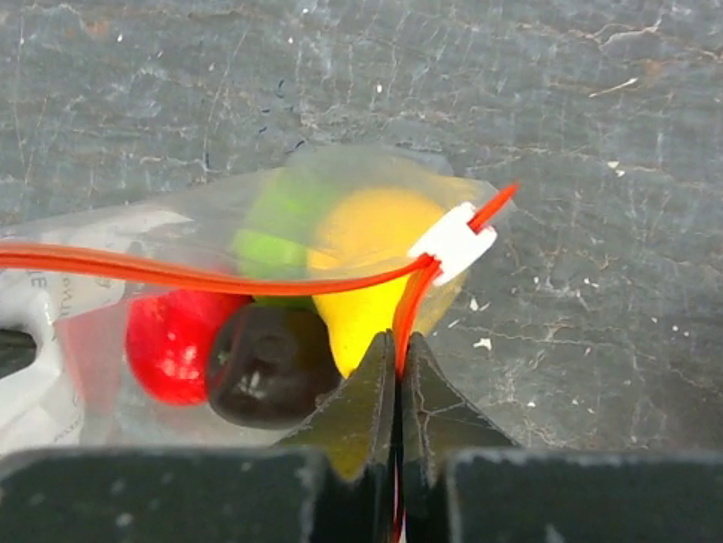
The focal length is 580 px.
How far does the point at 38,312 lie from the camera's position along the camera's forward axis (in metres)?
0.17

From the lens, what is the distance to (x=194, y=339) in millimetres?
269

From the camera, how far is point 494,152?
37.5cm

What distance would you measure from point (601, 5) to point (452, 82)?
0.379ft

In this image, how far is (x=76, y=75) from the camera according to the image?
422 mm

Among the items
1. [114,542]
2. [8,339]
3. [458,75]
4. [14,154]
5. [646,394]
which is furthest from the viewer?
[14,154]

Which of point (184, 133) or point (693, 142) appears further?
point (184, 133)

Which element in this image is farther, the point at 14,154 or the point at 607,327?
the point at 14,154

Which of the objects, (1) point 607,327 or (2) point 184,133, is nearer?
(1) point 607,327

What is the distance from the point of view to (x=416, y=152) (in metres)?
0.38

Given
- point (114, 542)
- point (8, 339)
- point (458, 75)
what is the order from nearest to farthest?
point (114, 542) < point (8, 339) < point (458, 75)

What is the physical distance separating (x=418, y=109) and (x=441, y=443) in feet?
1.10

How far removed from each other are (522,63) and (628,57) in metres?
0.07

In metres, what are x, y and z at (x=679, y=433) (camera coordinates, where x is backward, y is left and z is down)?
(-0.333, -0.190, 0.097)

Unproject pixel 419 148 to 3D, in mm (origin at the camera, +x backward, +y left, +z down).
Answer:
(-382, -39, -81)

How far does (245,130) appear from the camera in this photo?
0.40m

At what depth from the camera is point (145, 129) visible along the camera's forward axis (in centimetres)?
40.9

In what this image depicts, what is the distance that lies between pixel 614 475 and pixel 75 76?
469 millimetres

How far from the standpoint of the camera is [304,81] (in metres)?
0.40

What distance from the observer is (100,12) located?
0.43 metres

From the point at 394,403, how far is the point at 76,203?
368 millimetres

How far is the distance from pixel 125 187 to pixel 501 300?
0.856 ft

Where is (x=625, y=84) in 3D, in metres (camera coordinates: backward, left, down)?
(-0.371, -0.174, -0.124)
